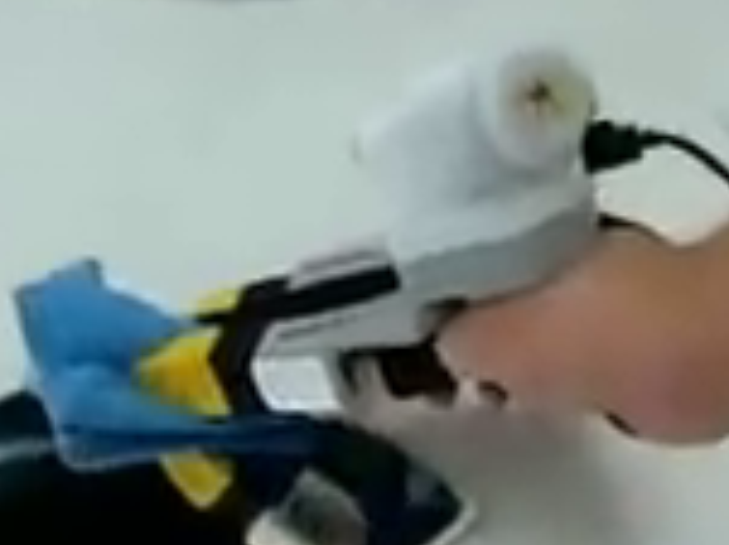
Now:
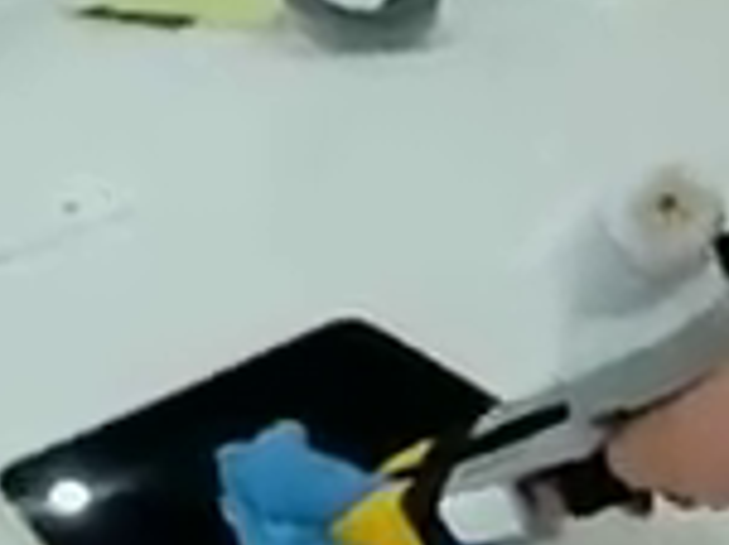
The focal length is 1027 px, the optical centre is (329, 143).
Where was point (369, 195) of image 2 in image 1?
[242, 152]
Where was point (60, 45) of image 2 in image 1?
out of view
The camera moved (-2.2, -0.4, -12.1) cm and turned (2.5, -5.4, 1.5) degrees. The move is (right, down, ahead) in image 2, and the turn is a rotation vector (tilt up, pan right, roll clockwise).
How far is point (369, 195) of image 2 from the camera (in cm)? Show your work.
Same point in image 1: (242, 152)
Lens distortion: small
With the camera's turn undone = (242, 152) rotated by (-2.5, 5.4, -1.5) degrees = (340, 198)
Shift in x = 340 - 369 = -29 px
Pixels from centre = 340 - 329 = 11 px
Depth = (focal length * move right - pixels from centre * move ahead) / shift = (1027 * (-2.2) - 11 * (-12.1)) / (-29) = (-2259.4 - (-133.1)) / (-29) = -2126.3 / (-29) = 73.3 cm
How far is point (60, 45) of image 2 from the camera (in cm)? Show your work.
Same point in image 1: out of view, so can't triangulate
Depth: about 104.4 cm
